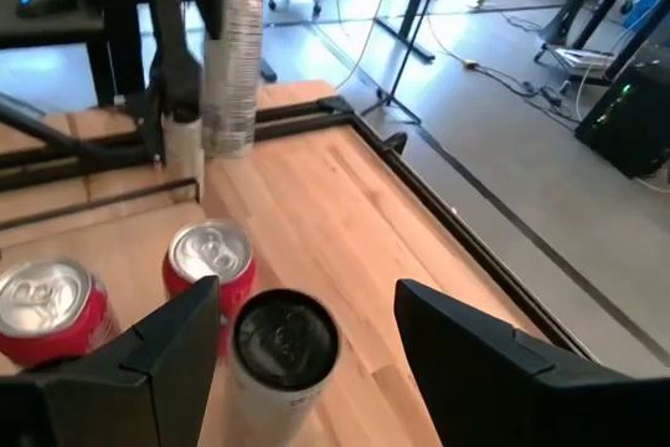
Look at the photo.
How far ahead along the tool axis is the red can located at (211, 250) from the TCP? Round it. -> It's 15 cm.
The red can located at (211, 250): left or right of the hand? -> Left, no doubt.
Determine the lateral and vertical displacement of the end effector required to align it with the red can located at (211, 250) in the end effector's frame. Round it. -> Go 6 cm left and 6 cm down.
